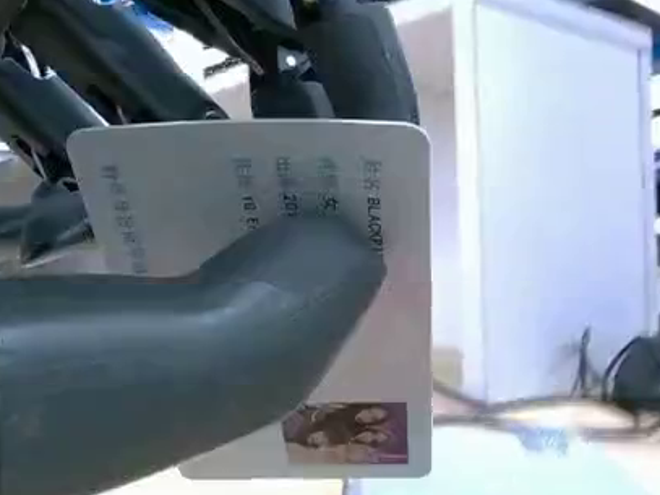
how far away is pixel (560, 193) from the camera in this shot 15.5 inches
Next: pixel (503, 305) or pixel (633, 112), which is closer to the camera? pixel (503, 305)
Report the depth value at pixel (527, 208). 14.9 inches
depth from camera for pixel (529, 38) 15.0 inches
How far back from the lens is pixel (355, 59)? 5.4 inches
